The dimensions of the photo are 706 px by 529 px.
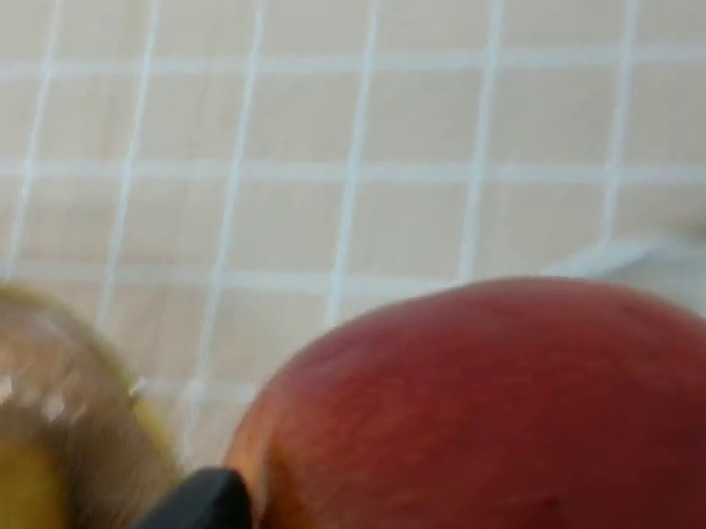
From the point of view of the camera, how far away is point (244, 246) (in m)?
0.41

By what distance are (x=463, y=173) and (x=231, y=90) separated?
0.10 m

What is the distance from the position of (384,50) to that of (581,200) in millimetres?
95

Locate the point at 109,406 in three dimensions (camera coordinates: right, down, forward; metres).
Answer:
(-0.082, 0.049, 0.400)

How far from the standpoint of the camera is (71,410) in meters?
0.41

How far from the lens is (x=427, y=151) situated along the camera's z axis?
38.9 cm

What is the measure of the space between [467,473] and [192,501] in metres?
0.03

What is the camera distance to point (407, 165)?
391mm

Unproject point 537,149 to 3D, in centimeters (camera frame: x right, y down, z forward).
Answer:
(6.2, -3.9, 37.1)

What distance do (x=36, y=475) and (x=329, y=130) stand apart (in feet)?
0.51

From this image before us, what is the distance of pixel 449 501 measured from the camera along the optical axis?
9.4 cm

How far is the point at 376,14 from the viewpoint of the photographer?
1.339 feet

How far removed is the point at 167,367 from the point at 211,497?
1.027 ft

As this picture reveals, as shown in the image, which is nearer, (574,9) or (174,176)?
(574,9)

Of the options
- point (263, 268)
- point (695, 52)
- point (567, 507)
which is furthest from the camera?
point (263, 268)

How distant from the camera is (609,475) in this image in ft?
0.31

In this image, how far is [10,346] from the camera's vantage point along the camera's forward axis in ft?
1.37

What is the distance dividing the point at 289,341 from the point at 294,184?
2.27 inches

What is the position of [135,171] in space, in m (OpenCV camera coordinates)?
(-0.082, -0.036, 0.442)

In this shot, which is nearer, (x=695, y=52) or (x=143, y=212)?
(x=695, y=52)

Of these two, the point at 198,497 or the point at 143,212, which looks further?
the point at 143,212

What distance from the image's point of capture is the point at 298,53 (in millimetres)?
420

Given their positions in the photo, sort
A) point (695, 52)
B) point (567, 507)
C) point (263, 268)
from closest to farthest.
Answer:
point (567, 507), point (695, 52), point (263, 268)
